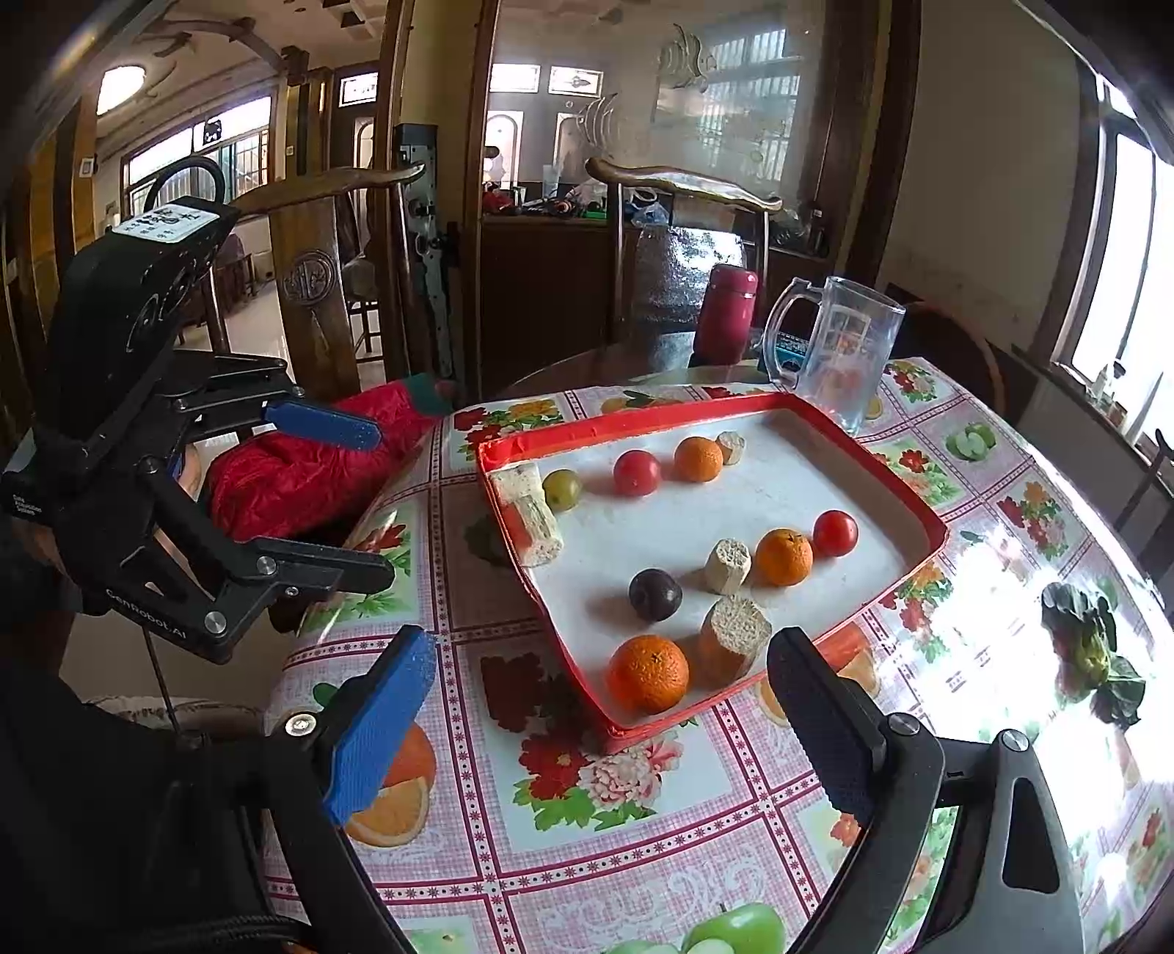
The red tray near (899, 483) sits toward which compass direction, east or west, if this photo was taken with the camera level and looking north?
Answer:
east
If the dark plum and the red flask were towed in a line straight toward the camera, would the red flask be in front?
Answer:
no
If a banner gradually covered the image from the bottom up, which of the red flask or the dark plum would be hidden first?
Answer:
the dark plum
